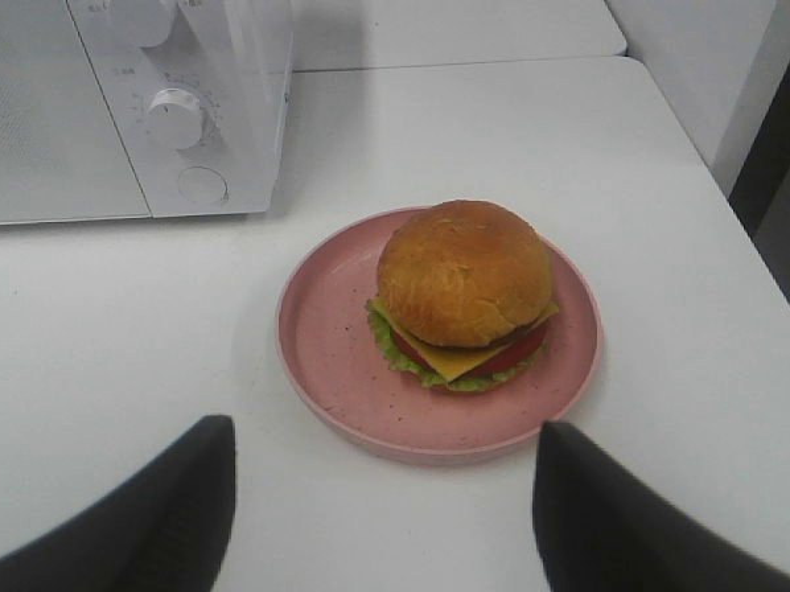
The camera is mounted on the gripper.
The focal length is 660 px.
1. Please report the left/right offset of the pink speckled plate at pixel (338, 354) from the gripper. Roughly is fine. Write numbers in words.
Left: thirty-two millimetres
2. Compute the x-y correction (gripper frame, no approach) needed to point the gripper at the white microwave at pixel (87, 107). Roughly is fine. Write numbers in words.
Left: one hundred ninety-four millimetres; up: thirty-six millimetres
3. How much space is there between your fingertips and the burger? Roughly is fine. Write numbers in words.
Two hundred thirty-six millimetres
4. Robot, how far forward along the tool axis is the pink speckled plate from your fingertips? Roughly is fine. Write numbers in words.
Two hundred ninety-two millimetres
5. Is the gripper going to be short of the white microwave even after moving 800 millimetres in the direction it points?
No
